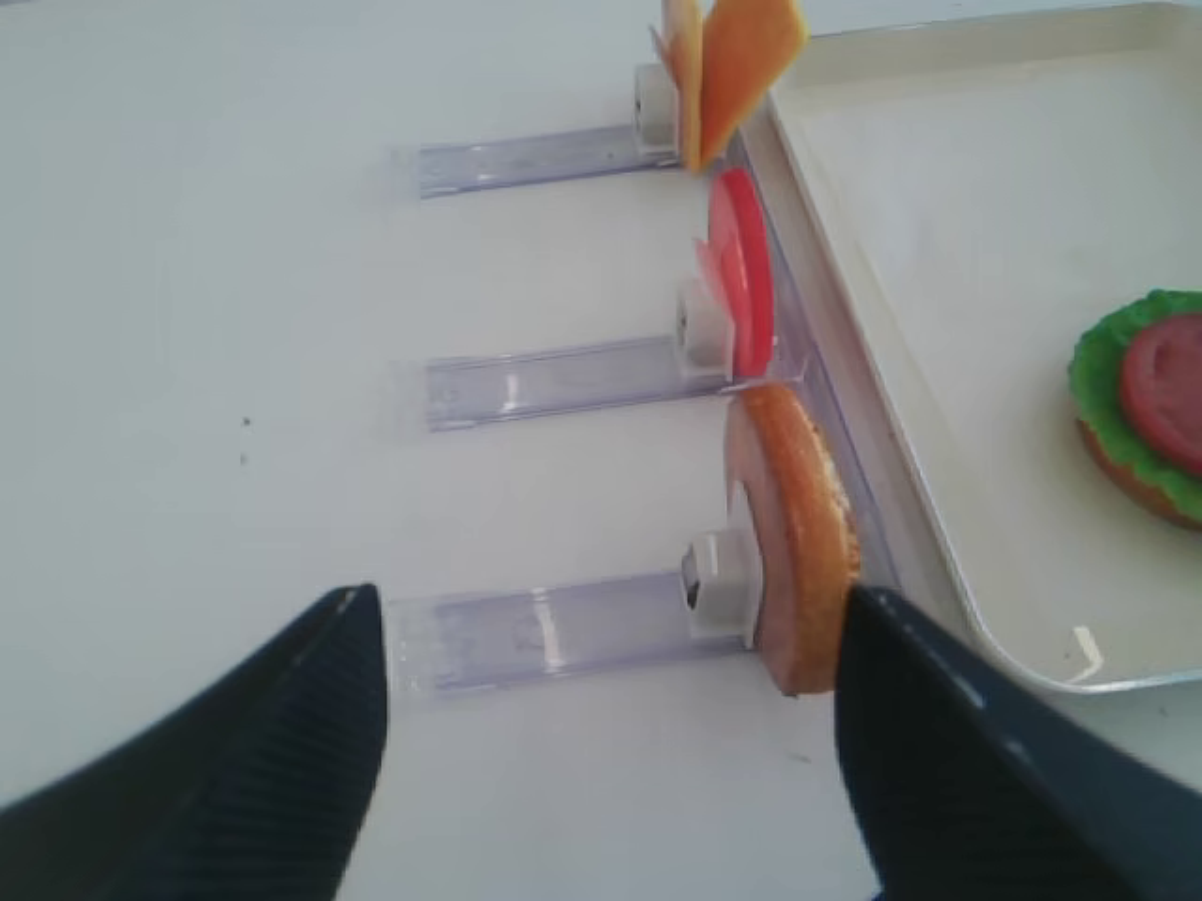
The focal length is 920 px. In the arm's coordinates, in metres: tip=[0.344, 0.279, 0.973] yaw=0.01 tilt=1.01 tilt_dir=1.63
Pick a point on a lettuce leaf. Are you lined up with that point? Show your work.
Lettuce leaf: at (1095, 366)
Going straight down, the gripper lands at: (658, 891)
Error right in the picture: about 0.180 m
Error up in the picture: about 0.178 m
Picture right, in the arm's axes = (cos(yaw), sin(yaw)) = (cos(0.01), sin(0.01)) = (1.000, 0.010)
Picture up, in the arm's axes = (-sin(yaw), cos(yaw)) = (-0.010, 1.000)
Move = error right * picture right + error up * picture up = 0.180 * (1.000, 0.010) + 0.178 * (-0.010, 1.000) = (0.178, 0.180) m
Goal = tip + move = (0.344, 0.279) + (0.178, 0.180) = (0.522, 0.459) m
Distance to move = sqrt(0.178^2 + 0.180^2) = 0.253 m
Lined up (within 0.02 m)? 0.253 >= 0.02, so no
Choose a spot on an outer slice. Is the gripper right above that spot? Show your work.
Outer slice: at (778, 458)
Going straight down, the gripper lands at: (658, 891)
Error right in the picture: about 0.040 m
Error up in the picture: about 0.092 m
Picture right, in the arm's axes = (cos(yaw), sin(yaw)) = (cos(0.01), sin(0.01)) = (1.000, 0.010)
Picture up, in the arm's axes = (-sin(yaw), cos(yaw)) = (-0.010, 1.000)
Move = error right * picture right + error up * picture up = 0.040 * (1.000, 0.010) + 0.092 * (-0.010, 1.000) = (0.039, 0.092) m
Goal = tip + move = (0.344, 0.279) + (0.039, 0.092) = (0.383, 0.371) m
Distance to move = sqrt(0.039^2 + 0.092^2) = 0.100 m
Lined up (within 0.02 m)? 0.100 >= 0.02, so no
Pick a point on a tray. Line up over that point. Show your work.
Tray: at (1000, 173)
Going straight down, the gripper lands at: (658, 891)
Error right in the picture: about 0.184 m
Error up in the picture: about 0.317 m
Picture right, in the arm's axes = (cos(yaw), sin(yaw)) = (cos(0.01), sin(0.01)) = (1.000, 0.010)
Picture up, in the arm's axes = (-sin(yaw), cos(yaw)) = (-0.010, 1.000)
Move = error right * picture right + error up * picture up = 0.184 * (1.000, 0.010) + 0.317 * (-0.010, 1.000) = (0.181, 0.319) m
Goal = tip + move = (0.344, 0.279) + (0.181, 0.319) = (0.525, 0.598) m
Distance to move = sqrt(0.181^2 + 0.319^2) = 0.367 m
Lined up before the move (within 0.02 m)? 0.367 >= 0.02, so no
